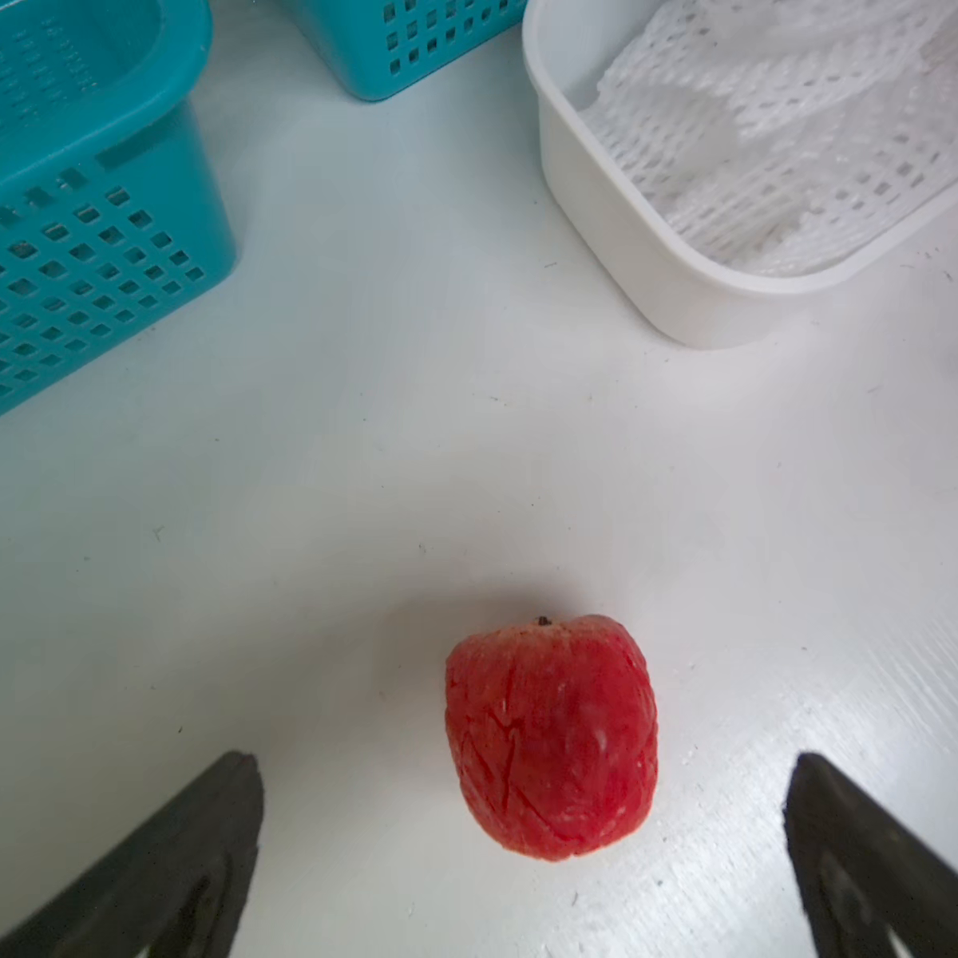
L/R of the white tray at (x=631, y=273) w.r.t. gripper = right
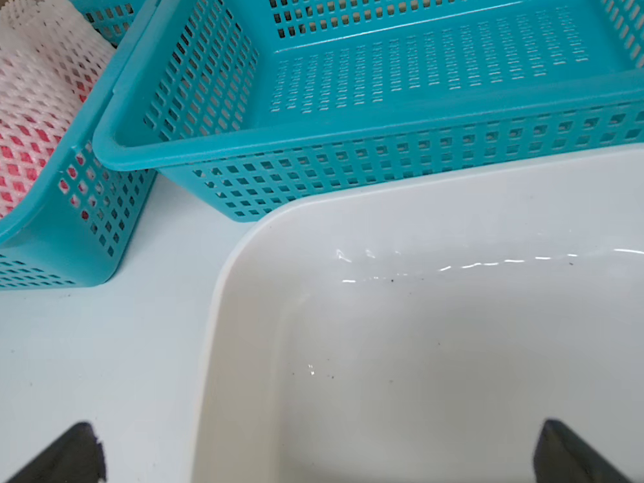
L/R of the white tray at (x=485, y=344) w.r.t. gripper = right
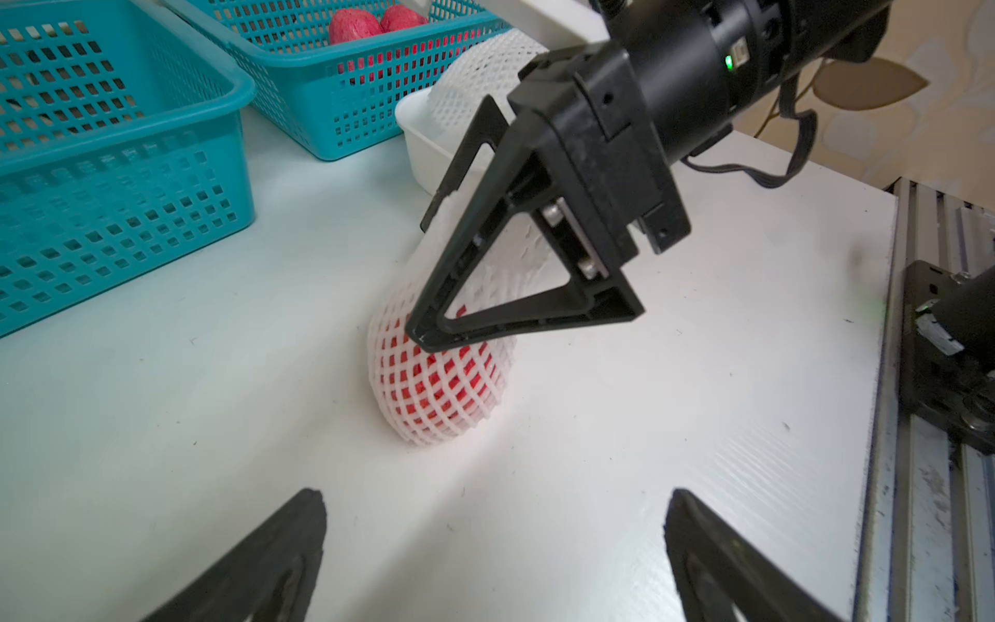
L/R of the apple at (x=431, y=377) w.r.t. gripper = left
